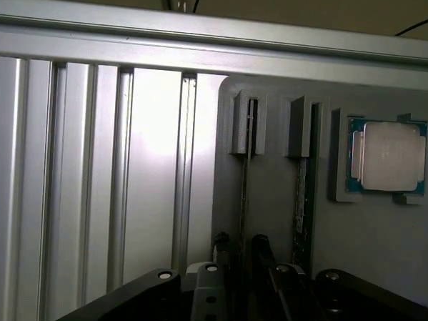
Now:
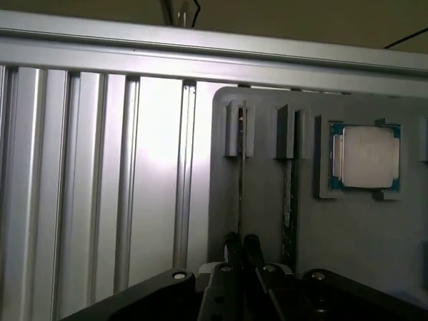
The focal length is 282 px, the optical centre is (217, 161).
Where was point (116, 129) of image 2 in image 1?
[107, 125]
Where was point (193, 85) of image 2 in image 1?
[194, 78]
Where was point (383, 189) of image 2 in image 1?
[406, 193]
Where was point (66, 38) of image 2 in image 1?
[51, 24]
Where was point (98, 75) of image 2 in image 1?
[87, 66]
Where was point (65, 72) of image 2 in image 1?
[49, 63]
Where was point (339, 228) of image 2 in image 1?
[357, 236]
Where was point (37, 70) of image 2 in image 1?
[18, 60]
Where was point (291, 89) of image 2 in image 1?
[303, 81]
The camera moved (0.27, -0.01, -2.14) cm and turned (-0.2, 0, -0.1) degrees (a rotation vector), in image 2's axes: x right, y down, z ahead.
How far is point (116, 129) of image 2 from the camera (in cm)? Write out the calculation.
Match in image 1: (107, 125)
Lens distortion: small
Without the rotation = (107, 125) rotated by (0.2, 0, 0.1) degrees = (107, 124)
Disparity in x = 107 - 116 = -9 px, too small to triangulate
Depth by eye ≈ 19.2 cm
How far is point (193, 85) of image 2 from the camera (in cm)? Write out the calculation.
Match in image 1: (194, 78)
Lens distortion: small
Without the rotation = (194, 78) rotated by (0.2, 0, 0.1) degrees = (194, 77)
Disparity in y = 77 - 85 = -8 px, too small to triangulate
Depth by eye ≈ 20.1 cm
